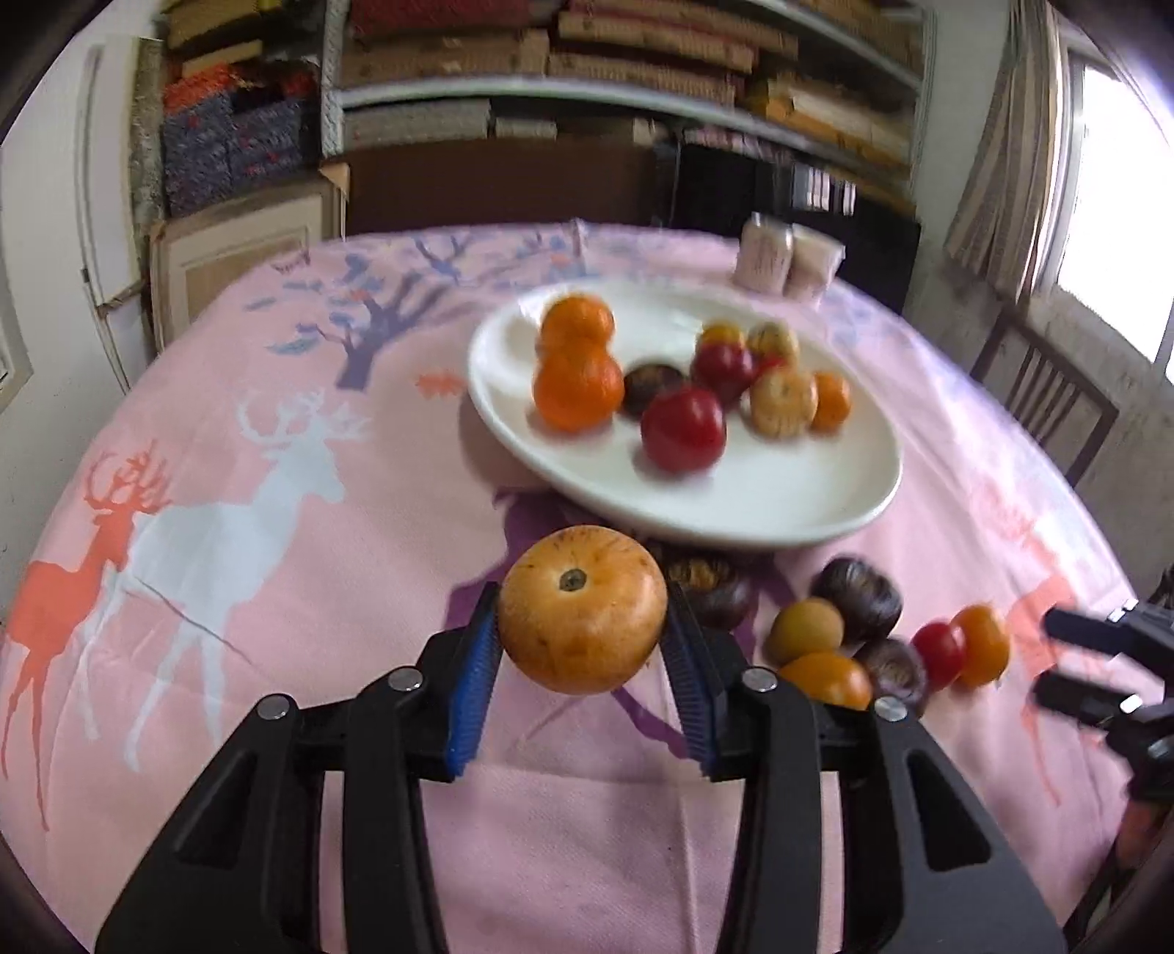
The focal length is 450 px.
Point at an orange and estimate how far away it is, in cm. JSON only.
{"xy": [580, 379], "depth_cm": 20.8}
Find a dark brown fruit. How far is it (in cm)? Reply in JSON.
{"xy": [870, 604], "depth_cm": 15.3}
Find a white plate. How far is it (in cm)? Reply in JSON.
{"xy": [768, 494], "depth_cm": 21.3}
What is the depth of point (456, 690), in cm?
7.4
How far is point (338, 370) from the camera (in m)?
0.266
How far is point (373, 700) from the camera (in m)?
0.067
